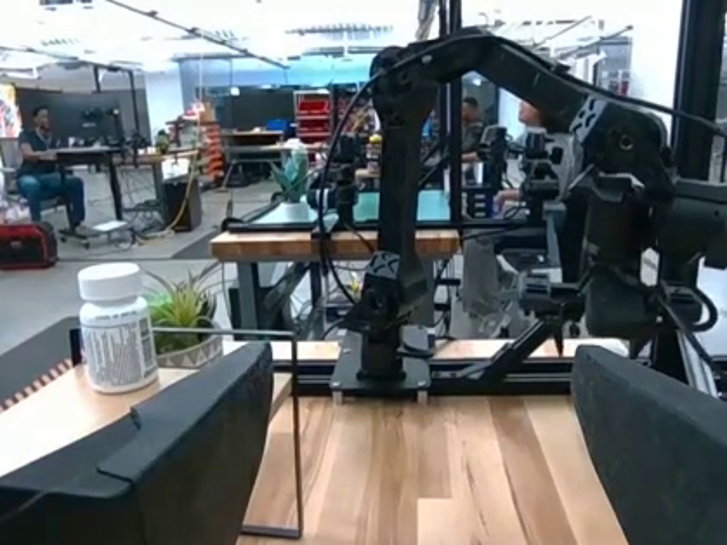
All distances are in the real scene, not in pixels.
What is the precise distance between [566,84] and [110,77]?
5.588 m

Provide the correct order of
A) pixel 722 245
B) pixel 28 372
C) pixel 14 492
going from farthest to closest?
pixel 28 372 > pixel 722 245 > pixel 14 492

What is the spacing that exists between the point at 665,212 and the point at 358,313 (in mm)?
370

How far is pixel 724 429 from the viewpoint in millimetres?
69

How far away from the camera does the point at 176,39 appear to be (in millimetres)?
5060

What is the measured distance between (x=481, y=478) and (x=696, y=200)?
0.335 metres

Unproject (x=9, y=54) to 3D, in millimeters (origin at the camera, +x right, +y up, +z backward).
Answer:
(-3183, 1961, -5137)

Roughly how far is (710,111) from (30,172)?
223.03 inches

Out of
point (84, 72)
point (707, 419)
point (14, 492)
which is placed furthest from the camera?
point (84, 72)

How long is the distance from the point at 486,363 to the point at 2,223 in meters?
4.987

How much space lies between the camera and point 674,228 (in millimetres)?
514

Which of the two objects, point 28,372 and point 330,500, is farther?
point 28,372

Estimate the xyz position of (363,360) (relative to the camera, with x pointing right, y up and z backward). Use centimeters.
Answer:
(0.1, -11.6, -74.4)

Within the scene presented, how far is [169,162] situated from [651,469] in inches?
223.30

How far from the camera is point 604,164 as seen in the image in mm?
520

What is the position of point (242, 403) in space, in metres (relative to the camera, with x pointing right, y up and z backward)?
(-0.019, -0.020, -0.087)

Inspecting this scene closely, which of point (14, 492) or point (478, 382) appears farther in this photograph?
point (478, 382)

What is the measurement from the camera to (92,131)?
5.282 meters

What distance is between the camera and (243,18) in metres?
4.942

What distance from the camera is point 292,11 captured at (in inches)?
192.57

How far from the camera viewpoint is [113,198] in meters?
5.405

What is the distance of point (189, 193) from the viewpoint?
528.7 cm
